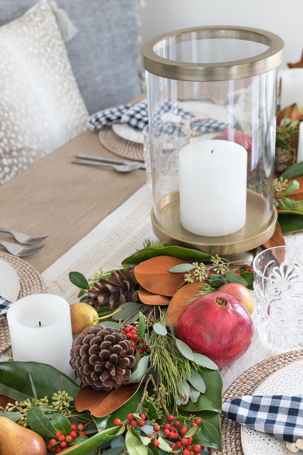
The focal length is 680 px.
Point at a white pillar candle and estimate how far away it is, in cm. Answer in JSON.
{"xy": [212, 187], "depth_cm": 96.7}
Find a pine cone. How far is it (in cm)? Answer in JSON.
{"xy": [102, 357], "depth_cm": 76.9}
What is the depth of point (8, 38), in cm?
159.3
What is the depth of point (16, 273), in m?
1.024
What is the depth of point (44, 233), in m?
1.154
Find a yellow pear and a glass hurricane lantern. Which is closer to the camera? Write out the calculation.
Yellow pear: pixel (85, 316), depth ≈ 87.5 cm
Glass hurricane lantern: pixel (219, 139), depth ≈ 106.2 cm
Depths: 87.5 < 106.2
Answer: yellow pear
